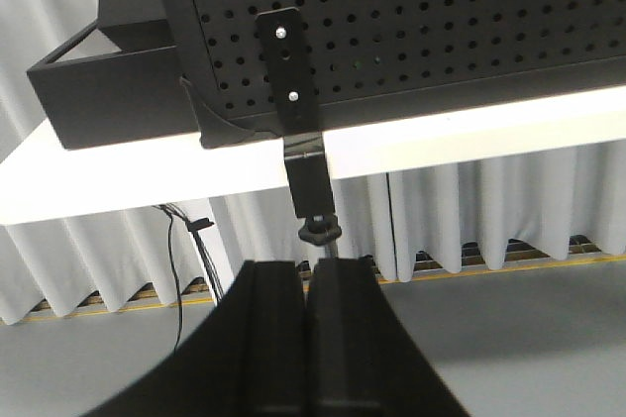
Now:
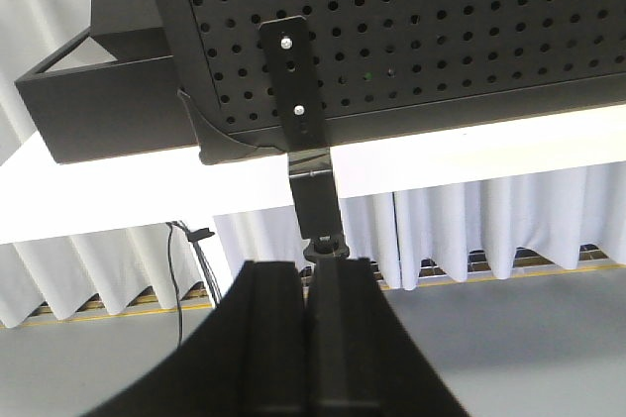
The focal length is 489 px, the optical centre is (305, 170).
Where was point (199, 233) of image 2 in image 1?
[199, 223]
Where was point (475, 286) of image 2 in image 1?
[469, 279]
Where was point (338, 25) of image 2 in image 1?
[329, 16]
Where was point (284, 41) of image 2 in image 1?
[279, 30]
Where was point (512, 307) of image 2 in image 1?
[505, 299]
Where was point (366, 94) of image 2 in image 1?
[356, 81]
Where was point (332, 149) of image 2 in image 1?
[324, 133]
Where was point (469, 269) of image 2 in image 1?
[464, 263]
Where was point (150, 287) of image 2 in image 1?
[149, 283]
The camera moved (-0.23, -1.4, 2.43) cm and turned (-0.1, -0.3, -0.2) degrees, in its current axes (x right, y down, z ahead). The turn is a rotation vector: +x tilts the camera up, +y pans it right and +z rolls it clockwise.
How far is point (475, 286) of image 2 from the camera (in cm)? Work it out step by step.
Same point in image 1: (469, 279)
Lens distortion: small
With the camera's turn undone = (469, 279) rotated by (0.1, 0.3, 0.2) degrees = (471, 279)
Disparity in y = 279 − 286 = -7 px, too small to triangulate
Estimated depth ≈ 133.1 cm
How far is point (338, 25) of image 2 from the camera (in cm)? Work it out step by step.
Same point in image 1: (329, 16)
Lens distortion: small
With the camera's turn undone = (329, 16) rotated by (0.1, 0.3, 0.2) degrees = (332, 15)
Disparity in y = 15 − 25 = -10 px
Pixels from centre = 15 − 170 = -155 px
Depth = (focal length × move down − pixels from centre × move ahead) / disparity = (489 × (-1.4) − (-155) × 2.43) / (-10) = (-684.6 − (-376.65)) / (-10) = -307.95 / (-10) = 30.8 cm
